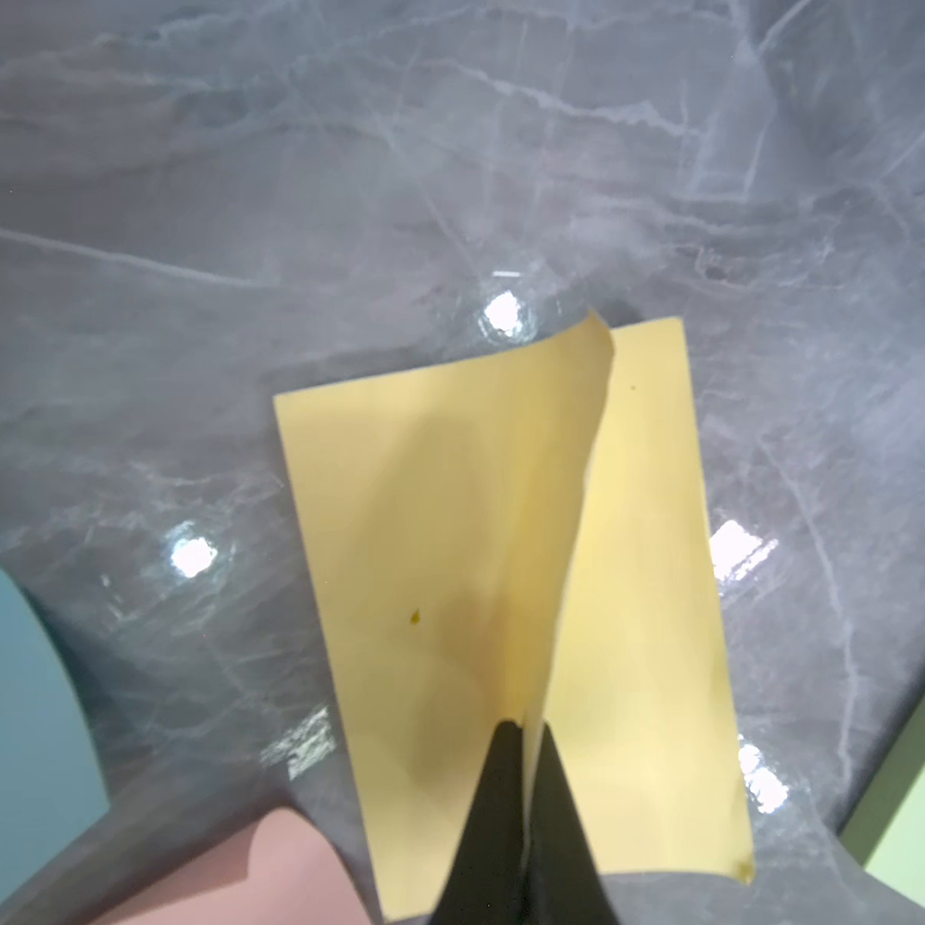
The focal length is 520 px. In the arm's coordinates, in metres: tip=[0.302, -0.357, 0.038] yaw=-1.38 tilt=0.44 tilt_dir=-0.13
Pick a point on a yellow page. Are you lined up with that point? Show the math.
Yellow page: at (435, 461)
Going straight down, the gripper lands at: (511, 689)
Error right in the picture ≈ -0.016 m
Error up in the picture ≈ 0.049 m
Picture right, in the arm's axes = (cos(yaw), sin(yaw)) = (cos(-1.38), sin(-1.38)) = (0.190, -0.982)
Picture up, in the arm's axes = (-sin(yaw), cos(yaw)) = (0.982, 0.190)
Move = error right × picture right + error up × picture up = -0.016 × (0.190, -0.982) + 0.049 × (0.982, 0.190) = (0.045, 0.025) m
Goal = tip + move = (0.302, -0.357) + (0.045, 0.025) = (0.347, -0.332) m
Length of the move = √(0.045² + 0.025²) = 0.051 m
Lined up (within 0.02 m)? 0.051 ≥ 0.02, so no
